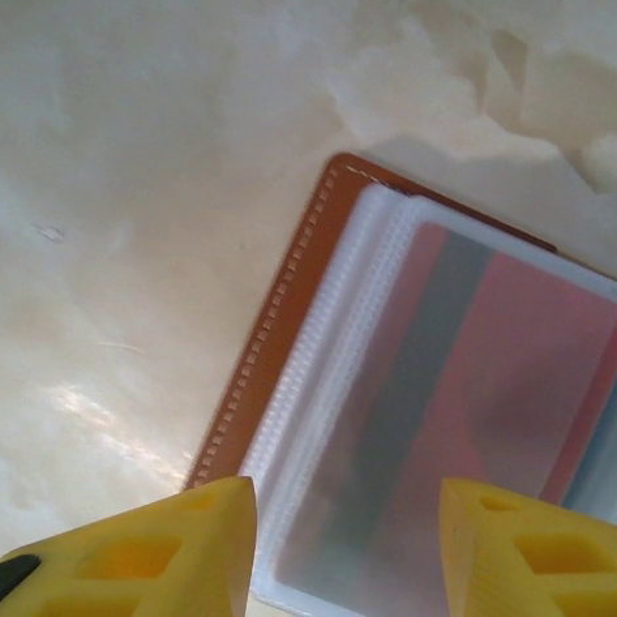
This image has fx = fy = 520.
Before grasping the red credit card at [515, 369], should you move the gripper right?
Yes.
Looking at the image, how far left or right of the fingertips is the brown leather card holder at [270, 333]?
1.9 cm left.
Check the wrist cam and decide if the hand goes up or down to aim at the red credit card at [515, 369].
Up.
